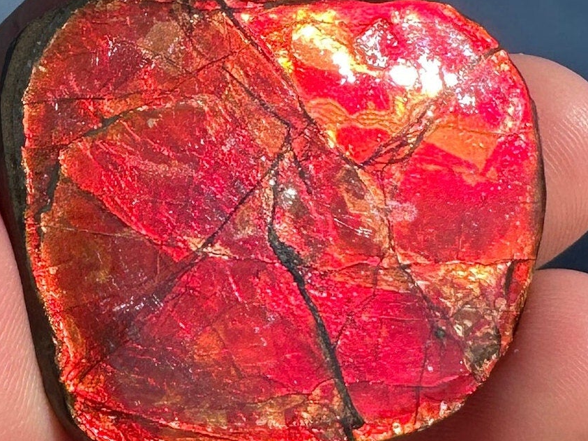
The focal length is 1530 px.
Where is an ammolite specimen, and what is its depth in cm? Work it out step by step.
Location: (268, 215)
Edge pixels: (14, 220), (539, 211)
Size in the image = √((539 - 14)² + (220 - 211)²) = 525 px
Physical size ≈ 4.5 cm
Depth = focal length × physical size / size in the image = 1530 × 4.5 / 525 = 13.1 cm
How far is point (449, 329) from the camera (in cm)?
13.3
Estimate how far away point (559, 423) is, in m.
0.14
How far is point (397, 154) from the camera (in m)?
0.13
